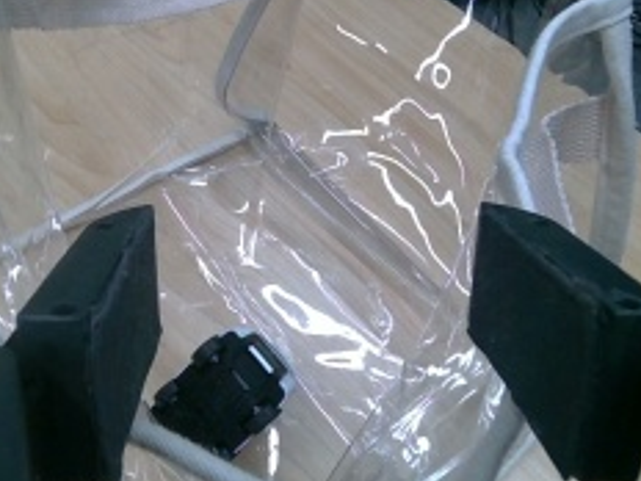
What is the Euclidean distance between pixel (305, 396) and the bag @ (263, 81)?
17.3 cm

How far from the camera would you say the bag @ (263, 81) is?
33.8 cm

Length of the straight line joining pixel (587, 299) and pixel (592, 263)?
0.9 cm

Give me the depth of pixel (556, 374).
8.0 cm

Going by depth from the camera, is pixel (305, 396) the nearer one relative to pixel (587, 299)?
no

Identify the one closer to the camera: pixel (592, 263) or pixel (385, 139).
pixel (592, 263)

